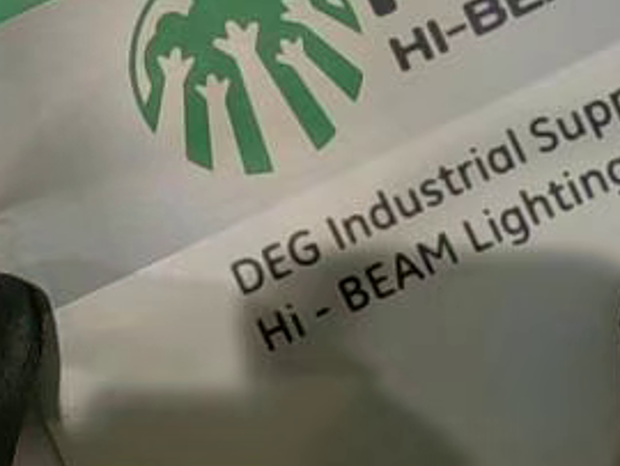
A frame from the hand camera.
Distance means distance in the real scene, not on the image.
the point at (x=35, y=239)–the point at (x=547, y=384) distance	61 millimeters
direct distance the point at (x=368, y=336)–the point at (x=292, y=145)	24 millimeters
depth to the point at (x=419, y=253)	107 millimeters
distance between the point at (x=51, y=164) and the point at (x=618, y=60)	67 millimeters
